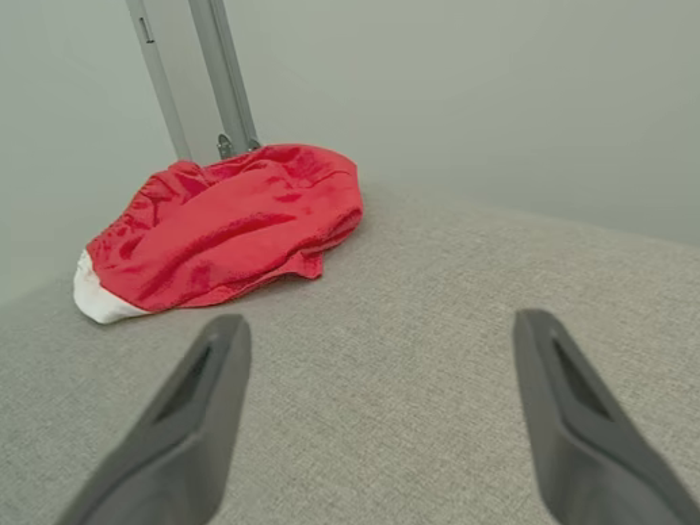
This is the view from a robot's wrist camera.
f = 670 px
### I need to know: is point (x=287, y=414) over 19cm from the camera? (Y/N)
Y

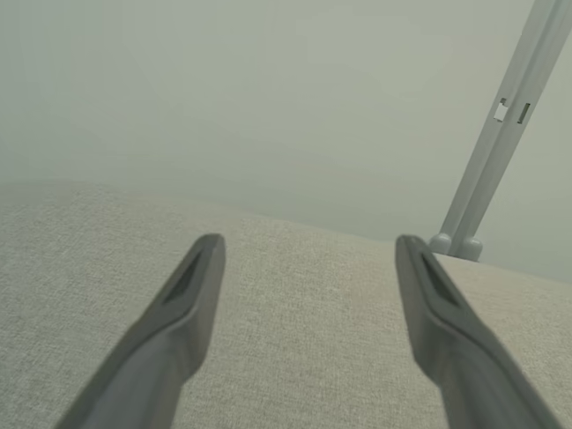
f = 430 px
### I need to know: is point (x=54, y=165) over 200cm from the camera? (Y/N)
N

